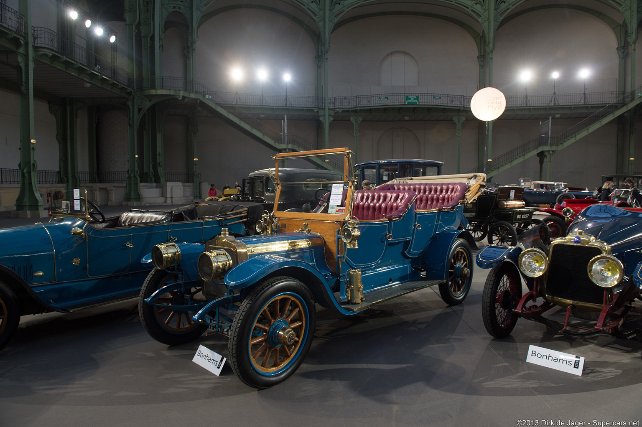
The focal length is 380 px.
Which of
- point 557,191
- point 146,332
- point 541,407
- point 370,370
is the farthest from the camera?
point 557,191

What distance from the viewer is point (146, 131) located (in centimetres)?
1941

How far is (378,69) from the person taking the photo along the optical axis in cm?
2358

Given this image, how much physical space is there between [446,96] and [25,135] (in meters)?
20.8

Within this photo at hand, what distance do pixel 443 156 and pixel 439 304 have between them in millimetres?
21112

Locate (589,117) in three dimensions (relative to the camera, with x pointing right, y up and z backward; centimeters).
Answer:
(1413, 505, -2009)

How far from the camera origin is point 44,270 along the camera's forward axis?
345 cm

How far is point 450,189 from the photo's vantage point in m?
5.23

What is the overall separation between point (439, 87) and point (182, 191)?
16.4 m

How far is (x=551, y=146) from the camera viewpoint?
20.3m

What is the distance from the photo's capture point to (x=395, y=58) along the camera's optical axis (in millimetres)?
23547

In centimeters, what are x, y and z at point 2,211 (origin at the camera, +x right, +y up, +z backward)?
(-1166, 7, -1397)

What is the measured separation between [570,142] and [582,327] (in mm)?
21310

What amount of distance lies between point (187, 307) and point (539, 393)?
8.46ft

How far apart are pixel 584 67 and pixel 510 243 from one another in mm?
21236

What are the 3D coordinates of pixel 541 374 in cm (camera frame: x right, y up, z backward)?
(158, -116, -275)

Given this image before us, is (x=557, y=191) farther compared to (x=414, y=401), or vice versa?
(x=557, y=191)

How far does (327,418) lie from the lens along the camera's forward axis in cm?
225

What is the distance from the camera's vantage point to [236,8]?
73.3ft

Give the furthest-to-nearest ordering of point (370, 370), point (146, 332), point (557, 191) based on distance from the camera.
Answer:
1. point (557, 191)
2. point (146, 332)
3. point (370, 370)

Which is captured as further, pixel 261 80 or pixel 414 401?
pixel 261 80

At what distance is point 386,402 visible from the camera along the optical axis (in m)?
2.41
